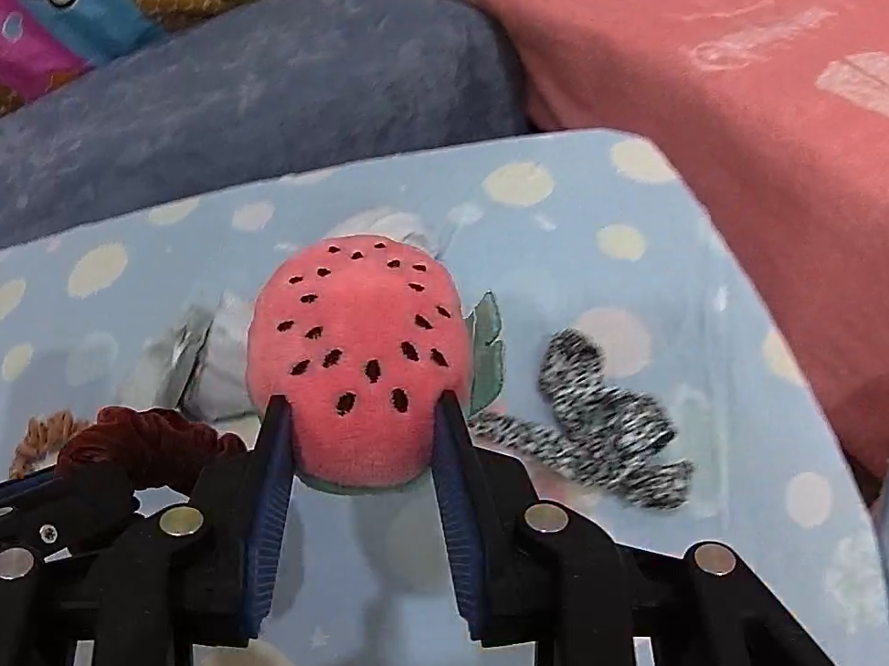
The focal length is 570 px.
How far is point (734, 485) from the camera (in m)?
0.21
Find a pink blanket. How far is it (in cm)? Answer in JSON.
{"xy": [824, 140], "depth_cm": 30.5}
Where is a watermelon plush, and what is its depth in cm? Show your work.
Position in the image: (357, 330)
Endpoints: (248, 361), (470, 361)
Size in the image = 470 - 248 = 222 px
Actual size ≈ 5.3 cm
Distance from the camera = focal length * actual size / size in the image = 570 * 5.3 / 222 = 13.6 cm
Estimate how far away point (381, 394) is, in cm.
11.5
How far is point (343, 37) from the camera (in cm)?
67.9
